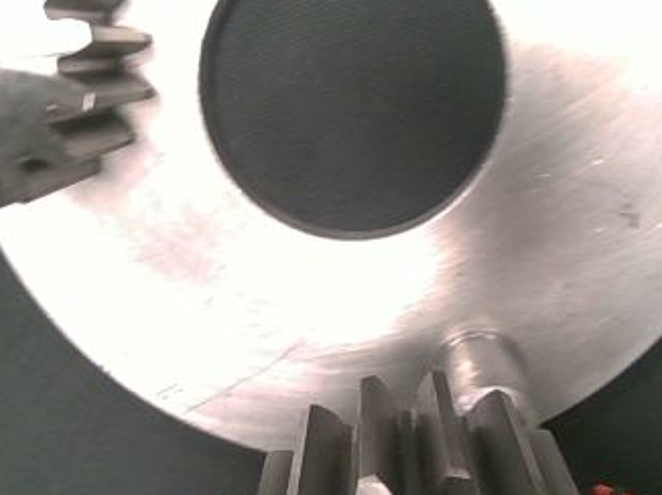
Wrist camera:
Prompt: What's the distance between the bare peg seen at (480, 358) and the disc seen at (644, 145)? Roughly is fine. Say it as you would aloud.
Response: four centimetres

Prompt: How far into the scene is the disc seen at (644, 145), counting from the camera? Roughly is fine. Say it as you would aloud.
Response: thirteen centimetres

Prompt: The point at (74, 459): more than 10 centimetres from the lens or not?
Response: yes

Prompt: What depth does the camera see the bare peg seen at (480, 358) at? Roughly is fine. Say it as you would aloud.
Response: thirteen centimetres

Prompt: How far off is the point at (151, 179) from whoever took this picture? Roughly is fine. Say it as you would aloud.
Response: fourteen centimetres

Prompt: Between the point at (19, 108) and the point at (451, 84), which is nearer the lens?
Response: the point at (19, 108)

